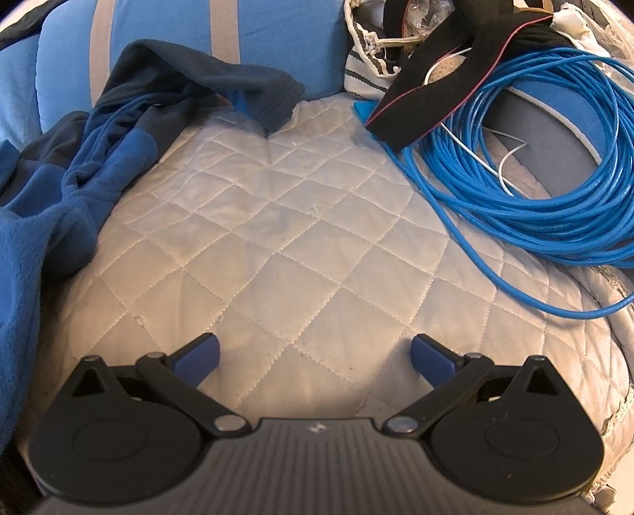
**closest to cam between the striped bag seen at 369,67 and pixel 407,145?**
pixel 407,145

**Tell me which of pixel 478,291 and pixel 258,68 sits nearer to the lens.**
pixel 478,291

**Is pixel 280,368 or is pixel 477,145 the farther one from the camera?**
pixel 477,145

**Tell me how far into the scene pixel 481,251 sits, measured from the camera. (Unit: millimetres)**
roughly 197 millimeters

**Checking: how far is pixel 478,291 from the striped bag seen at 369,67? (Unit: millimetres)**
roughly 341 millimeters

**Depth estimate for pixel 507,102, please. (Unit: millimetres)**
roughly 281 millimeters

